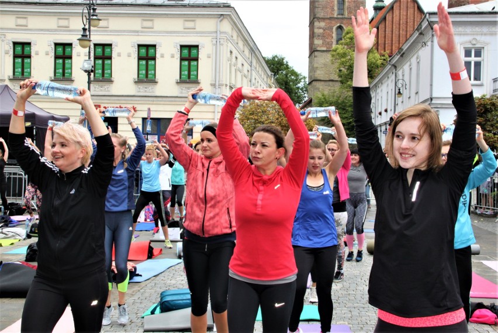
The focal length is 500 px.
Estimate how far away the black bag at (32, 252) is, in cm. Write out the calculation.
Edge pixels: (33, 242), (30, 262)
Real size ≈ 34.8 cm
Size in pixels = √((33 − 30)² + (262 − 242)²) = 20 px
Distance from the camera = focal length × real size ÷ size in pixels = 500 × 34.8 ÷ 20 = 870.0 cm
